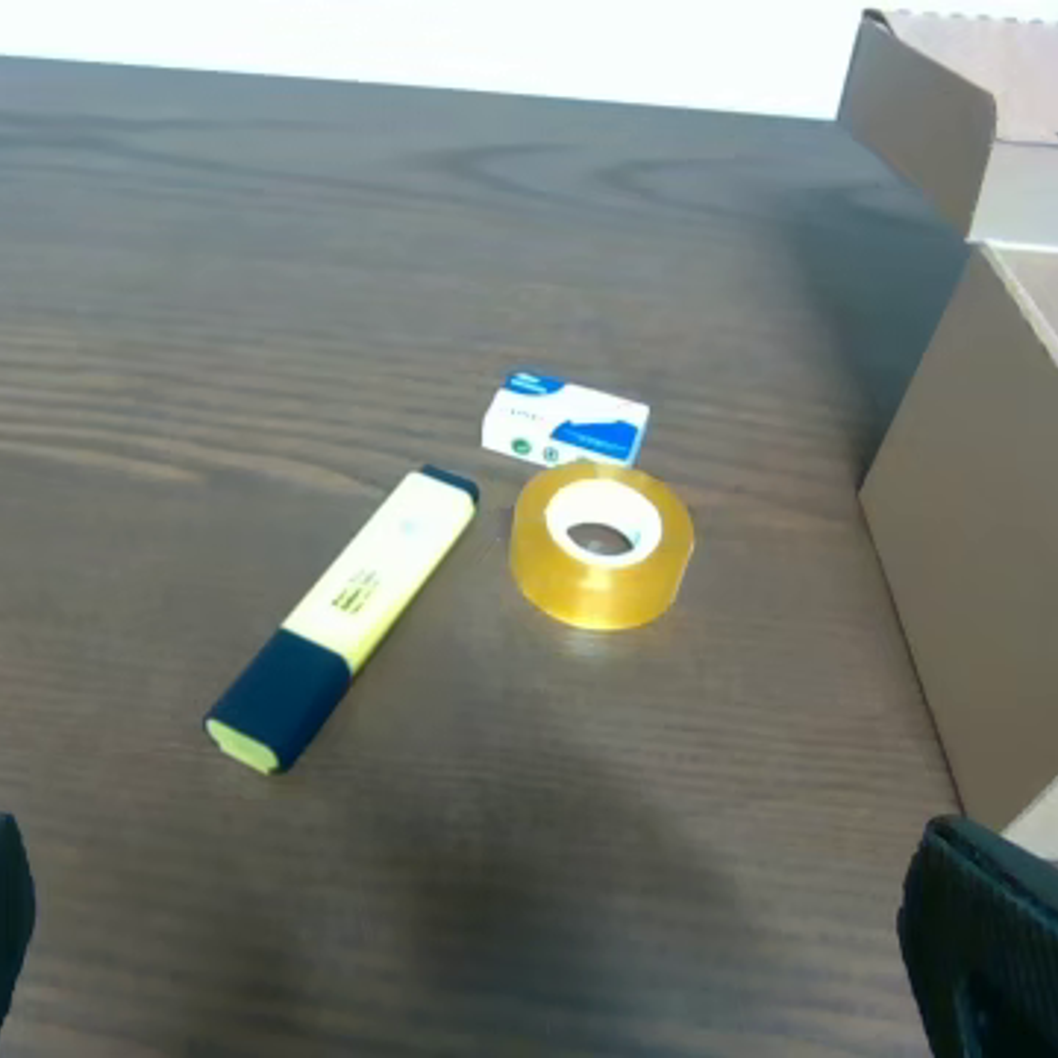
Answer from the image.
Tell me if the yellow roll at (606,592) would slide into a 1 inch opening without touching the sides.
1: No
2: Yes
1
From where this photo was taken, how far away is the yellow roll at (606,592)?
1: 7.0 inches
2: 11.1 inches
3: 4.4 inches
2
